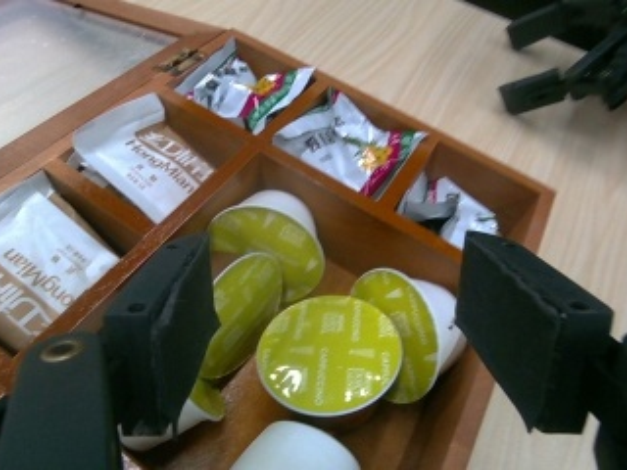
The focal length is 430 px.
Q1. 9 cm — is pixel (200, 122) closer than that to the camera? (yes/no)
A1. No

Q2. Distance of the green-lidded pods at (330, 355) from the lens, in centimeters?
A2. Approximately 15.5 cm

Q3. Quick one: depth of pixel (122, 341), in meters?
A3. Approximately 0.067 m

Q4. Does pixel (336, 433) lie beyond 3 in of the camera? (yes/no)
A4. Yes

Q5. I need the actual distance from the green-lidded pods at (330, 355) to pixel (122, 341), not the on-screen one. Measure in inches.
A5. Approximately 3.9 in

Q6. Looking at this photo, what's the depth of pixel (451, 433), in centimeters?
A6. Approximately 13.9 cm

